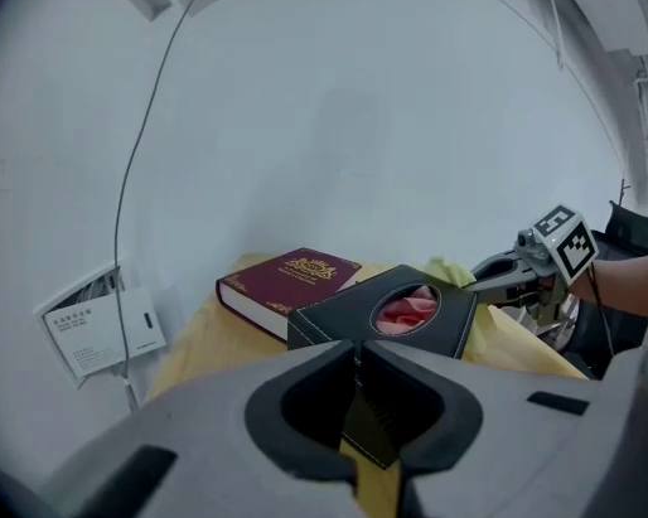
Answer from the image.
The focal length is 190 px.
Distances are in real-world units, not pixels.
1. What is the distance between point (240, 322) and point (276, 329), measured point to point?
2.6 inches
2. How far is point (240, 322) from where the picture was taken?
10.4 inches
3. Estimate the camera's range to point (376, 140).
18.8 inches
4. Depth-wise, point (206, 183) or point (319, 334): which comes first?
point (319, 334)
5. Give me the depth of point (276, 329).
9.3 inches
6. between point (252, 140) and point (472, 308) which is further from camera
point (252, 140)
